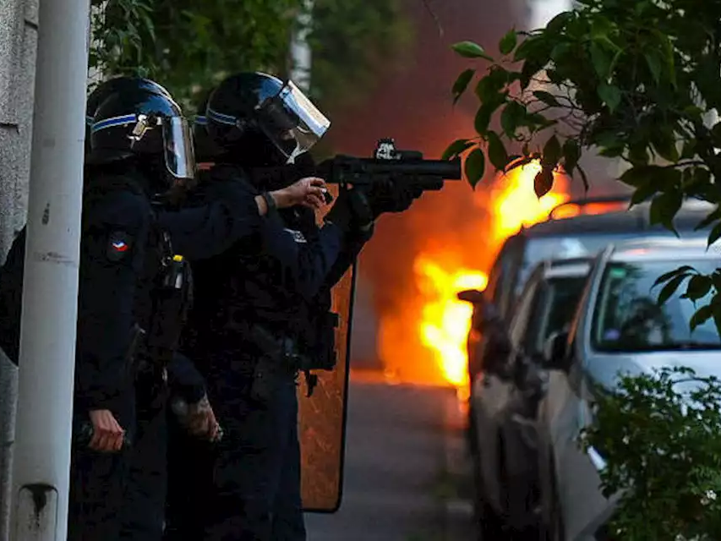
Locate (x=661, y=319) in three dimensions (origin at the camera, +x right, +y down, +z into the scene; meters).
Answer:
(1.30, 0.21, 17.20)

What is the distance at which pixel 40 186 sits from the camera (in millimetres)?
9115

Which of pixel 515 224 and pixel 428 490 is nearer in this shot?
pixel 428 490

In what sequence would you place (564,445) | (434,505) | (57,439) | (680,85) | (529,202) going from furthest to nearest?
(529,202)
(434,505)
(564,445)
(680,85)
(57,439)

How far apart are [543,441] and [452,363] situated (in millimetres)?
28425

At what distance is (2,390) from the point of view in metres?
10.3

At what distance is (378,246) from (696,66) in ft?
122

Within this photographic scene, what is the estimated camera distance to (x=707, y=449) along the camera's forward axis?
11891mm

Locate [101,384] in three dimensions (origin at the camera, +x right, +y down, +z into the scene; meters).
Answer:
(-0.64, 0.28, 9.85)

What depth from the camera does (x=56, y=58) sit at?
362 inches

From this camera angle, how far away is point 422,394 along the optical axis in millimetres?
40620

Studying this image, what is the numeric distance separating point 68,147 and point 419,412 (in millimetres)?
27143

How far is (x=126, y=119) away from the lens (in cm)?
1039

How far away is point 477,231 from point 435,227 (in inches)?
30.1

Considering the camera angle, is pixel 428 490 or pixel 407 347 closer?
pixel 428 490

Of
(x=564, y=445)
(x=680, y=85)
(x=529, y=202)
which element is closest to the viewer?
(x=680, y=85)

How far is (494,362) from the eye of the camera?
22053 millimetres

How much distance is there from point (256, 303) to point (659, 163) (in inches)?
54.3

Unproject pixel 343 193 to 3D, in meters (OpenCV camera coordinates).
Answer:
(-0.05, -0.25, 12.81)

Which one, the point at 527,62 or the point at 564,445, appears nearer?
the point at 527,62

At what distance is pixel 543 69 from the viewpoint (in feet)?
35.6

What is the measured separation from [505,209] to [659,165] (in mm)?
36926

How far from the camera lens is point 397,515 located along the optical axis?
2211cm
